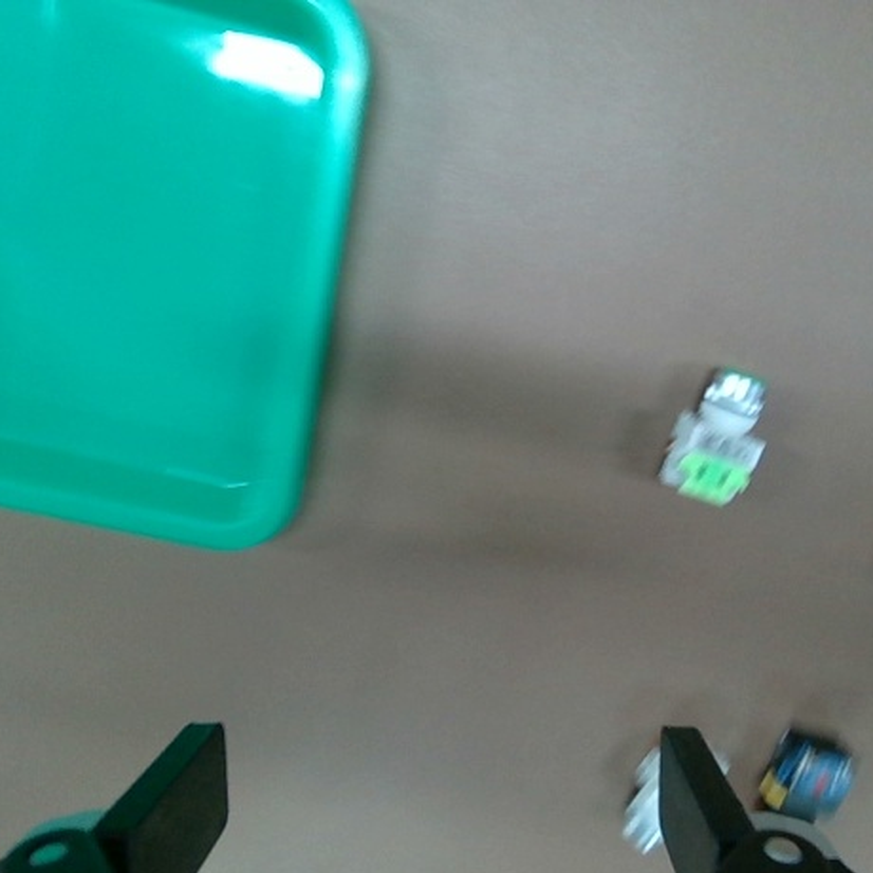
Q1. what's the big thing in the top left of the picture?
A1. it's a shiny green plastic tray with rounded corners.

Q2. What is the lateral distance, with direction, from the gripper tips to the point at column 714, row 443, in meters? No need to be exact. Tell me briefly.
A2. 0.12 metres to the right or so.

Q3. Where along the depth axis is the point at column 714, row 443, counting from the camera, in meters? No need to be exact. Answer in a sentence.
A3. That's 0.36 metres.

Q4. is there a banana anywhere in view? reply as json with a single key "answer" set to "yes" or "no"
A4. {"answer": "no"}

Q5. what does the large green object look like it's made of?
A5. it looks like it's made of smooth, glossy plastic.

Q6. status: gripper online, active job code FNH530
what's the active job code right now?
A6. the active job code is FNH530.

Q7. Up-down offset from the TCP line to the point at column 714, row 443, per the wrist camera, in meters? No need to be exact. Tell me briefly.
A7. 0.05 metres up in the wrist view.

